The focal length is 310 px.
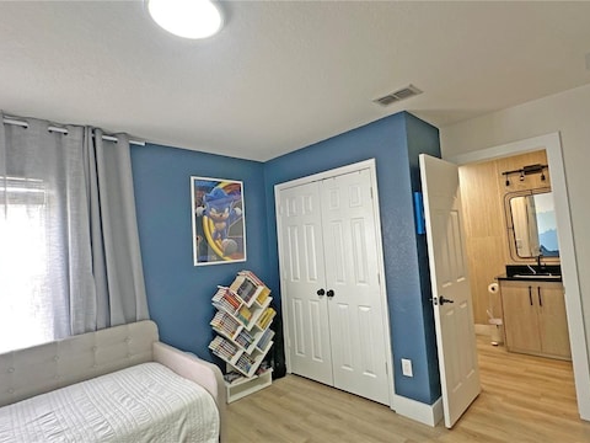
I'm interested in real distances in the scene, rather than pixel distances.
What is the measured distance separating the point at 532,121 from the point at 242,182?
2713 millimetres

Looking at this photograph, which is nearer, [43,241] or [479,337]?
[43,241]

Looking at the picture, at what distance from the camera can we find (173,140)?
292 centimetres

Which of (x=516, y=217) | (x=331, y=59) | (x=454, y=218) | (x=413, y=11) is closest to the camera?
(x=413, y=11)

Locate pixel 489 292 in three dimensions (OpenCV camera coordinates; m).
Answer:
(2.59, 0.93, 4.04)

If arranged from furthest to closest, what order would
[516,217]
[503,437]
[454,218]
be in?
[516,217] → [454,218] → [503,437]

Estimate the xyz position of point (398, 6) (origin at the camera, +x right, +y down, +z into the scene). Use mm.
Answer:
(448, -918, 1327)

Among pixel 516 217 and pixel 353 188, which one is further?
pixel 516 217

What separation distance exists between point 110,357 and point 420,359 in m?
2.32

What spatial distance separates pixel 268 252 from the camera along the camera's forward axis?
3.68 m

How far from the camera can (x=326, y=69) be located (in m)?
1.81

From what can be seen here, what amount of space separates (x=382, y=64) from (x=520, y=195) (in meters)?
3.19

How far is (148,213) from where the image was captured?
2869 mm

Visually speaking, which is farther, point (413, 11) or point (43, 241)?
point (43, 241)

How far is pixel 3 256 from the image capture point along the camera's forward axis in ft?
7.01

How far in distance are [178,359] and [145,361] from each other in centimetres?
47

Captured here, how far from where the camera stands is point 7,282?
213 centimetres

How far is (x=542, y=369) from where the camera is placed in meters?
2.95

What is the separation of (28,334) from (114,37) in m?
1.98

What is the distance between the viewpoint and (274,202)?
3.59 meters

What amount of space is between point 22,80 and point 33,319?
1.51m

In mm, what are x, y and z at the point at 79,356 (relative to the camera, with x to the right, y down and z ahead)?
(-1499, 940, 2277)

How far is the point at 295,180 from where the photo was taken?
3320 mm
